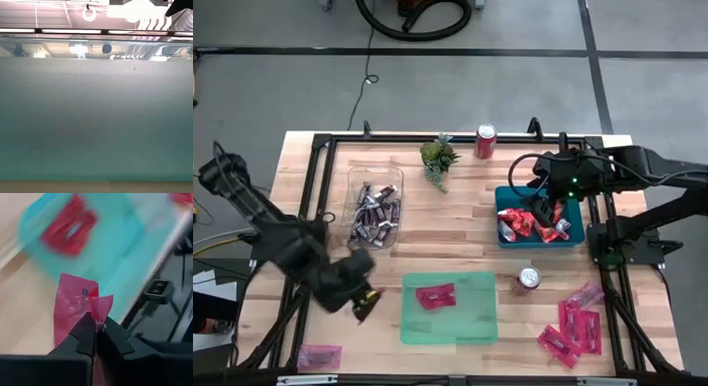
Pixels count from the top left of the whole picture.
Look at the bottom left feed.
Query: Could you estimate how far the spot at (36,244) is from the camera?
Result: 24.1 cm
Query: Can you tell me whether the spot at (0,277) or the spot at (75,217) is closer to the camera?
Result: The spot at (0,277)
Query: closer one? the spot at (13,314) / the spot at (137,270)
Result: The spot at (13,314)
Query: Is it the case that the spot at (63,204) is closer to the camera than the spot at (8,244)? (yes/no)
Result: No
